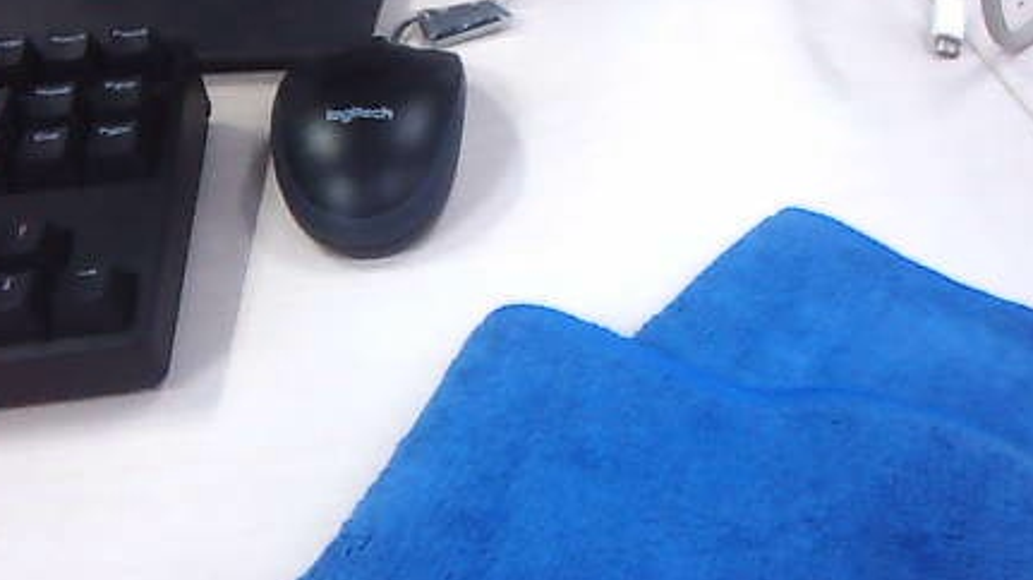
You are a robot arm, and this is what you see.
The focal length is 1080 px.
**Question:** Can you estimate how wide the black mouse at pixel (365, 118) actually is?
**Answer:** 0.06m

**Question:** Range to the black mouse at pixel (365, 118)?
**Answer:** 0.33m

